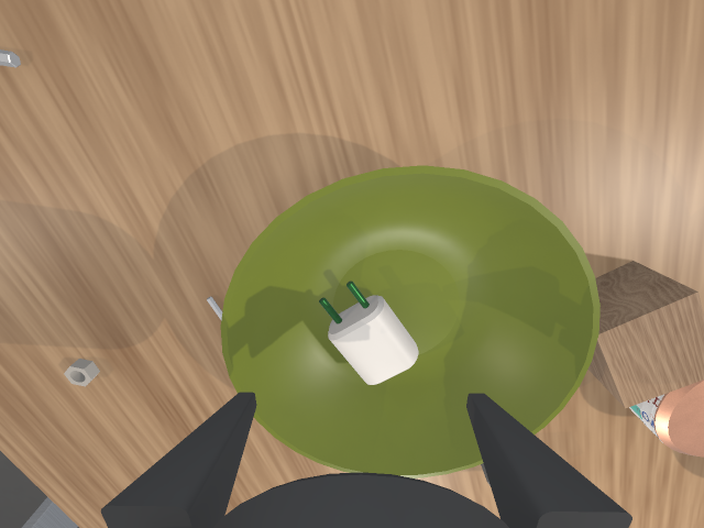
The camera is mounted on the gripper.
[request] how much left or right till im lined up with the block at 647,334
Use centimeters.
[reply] 14.6 cm right
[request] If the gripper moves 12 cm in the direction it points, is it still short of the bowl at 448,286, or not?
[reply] no
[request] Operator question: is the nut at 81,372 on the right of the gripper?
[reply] no
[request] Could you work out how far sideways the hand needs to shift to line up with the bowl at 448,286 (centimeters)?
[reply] 5.3 cm right
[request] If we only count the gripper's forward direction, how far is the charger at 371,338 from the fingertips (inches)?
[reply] 1.7 in
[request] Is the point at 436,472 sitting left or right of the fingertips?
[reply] right
